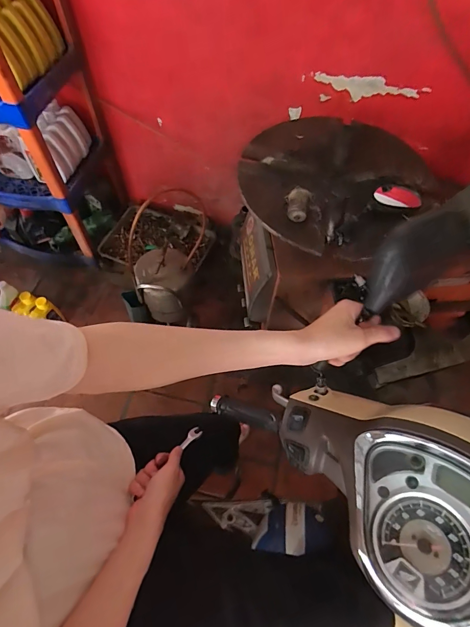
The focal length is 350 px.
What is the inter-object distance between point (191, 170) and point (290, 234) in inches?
39.48

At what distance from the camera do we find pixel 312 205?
86.4 cm

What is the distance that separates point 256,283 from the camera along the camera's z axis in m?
1.085

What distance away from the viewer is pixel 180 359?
393mm

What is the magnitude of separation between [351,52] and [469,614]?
1.351 m

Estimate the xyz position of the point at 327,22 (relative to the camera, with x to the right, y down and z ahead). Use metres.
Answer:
(0.276, -0.869, 1.030)

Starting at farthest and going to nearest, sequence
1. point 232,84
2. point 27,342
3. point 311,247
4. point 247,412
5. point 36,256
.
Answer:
point 36,256, point 232,84, point 311,247, point 247,412, point 27,342

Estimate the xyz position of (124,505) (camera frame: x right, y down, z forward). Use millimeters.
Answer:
(-159, 277, 502)

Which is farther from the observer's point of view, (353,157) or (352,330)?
(353,157)

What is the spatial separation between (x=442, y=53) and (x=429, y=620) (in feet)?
4.525

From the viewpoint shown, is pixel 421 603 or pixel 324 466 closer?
pixel 421 603

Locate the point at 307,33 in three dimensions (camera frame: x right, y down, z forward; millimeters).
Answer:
(224, -863, 1064)

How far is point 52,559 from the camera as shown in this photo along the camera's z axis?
0.395 m

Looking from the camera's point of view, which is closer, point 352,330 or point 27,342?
point 27,342

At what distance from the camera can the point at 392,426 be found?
15.54 inches

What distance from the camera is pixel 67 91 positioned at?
1363 mm

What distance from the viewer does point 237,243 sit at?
1.591 metres

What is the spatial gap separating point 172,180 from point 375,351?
1.233m

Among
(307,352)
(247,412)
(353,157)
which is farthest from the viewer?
(353,157)

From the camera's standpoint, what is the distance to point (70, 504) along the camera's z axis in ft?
1.451

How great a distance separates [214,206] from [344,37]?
0.931 m

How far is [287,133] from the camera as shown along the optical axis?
104.9 cm

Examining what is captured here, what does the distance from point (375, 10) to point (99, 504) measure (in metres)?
1.366
